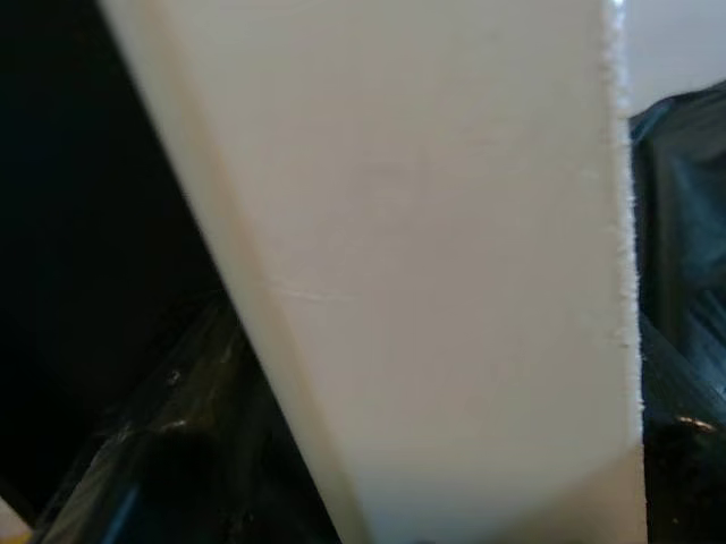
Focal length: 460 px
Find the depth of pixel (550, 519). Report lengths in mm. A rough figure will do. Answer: 62 mm
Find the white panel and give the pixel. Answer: (431, 261)
